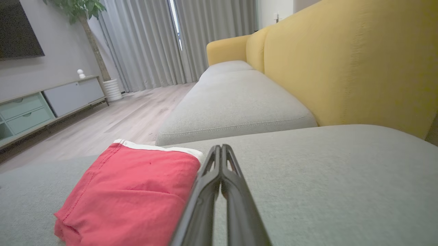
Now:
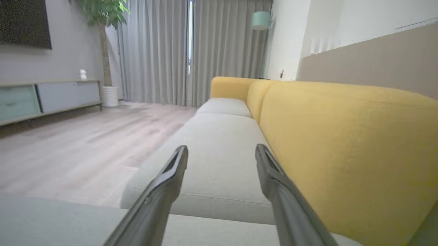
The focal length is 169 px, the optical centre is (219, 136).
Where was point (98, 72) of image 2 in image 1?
[94, 69]
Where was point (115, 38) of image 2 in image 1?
[99, 29]
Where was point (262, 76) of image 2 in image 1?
[257, 29]
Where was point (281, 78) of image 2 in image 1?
[277, 22]
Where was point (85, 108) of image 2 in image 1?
[93, 107]
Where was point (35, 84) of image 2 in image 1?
[41, 91]
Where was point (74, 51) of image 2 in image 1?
[65, 52]
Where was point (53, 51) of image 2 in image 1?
[45, 56]
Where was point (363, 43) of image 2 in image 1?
out of view
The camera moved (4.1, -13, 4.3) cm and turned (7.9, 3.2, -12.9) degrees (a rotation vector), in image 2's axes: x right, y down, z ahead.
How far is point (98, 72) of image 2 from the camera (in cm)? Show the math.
In image 1: (94, 69)
Lens distortion: small
Corrected for the turn = (94, 69) rotated by (-7.9, -3.2, 12.9) degrees = (102, 66)
Parallax in y = 66 - 72 = -6 px, too small to triangulate
Estimated depth ≈ 286.4 cm
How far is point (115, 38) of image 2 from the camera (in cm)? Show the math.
In image 1: (99, 29)
Lens distortion: small
Corrected for the turn = (99, 29) rotated by (-7.9, -3.2, 12.9) degrees = (119, 33)
Parallax in y = 33 - 38 = -5 px, too small to triangulate
Estimated depth ≈ 313.5 cm
